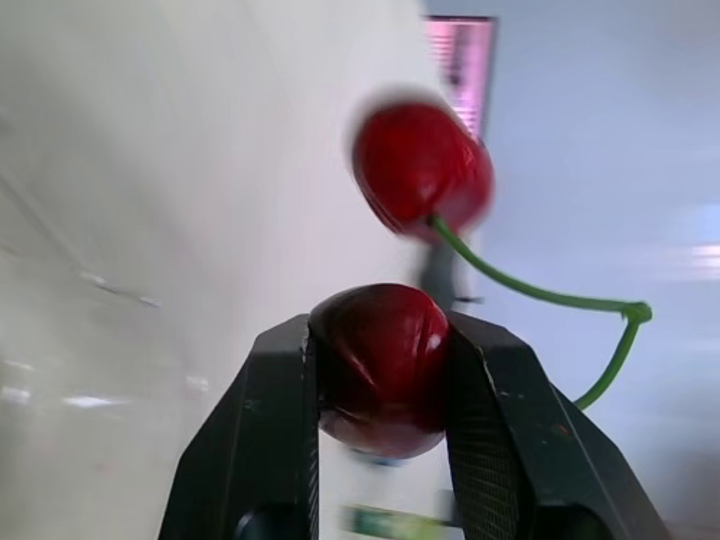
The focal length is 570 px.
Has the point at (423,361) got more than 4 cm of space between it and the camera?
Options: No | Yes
Yes
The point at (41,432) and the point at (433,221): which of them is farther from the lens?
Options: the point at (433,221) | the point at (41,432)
the point at (41,432)
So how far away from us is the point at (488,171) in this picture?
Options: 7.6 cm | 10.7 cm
10.7 cm
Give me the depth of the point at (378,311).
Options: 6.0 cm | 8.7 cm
8.7 cm
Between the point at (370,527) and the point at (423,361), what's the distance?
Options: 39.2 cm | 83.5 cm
39.2 cm
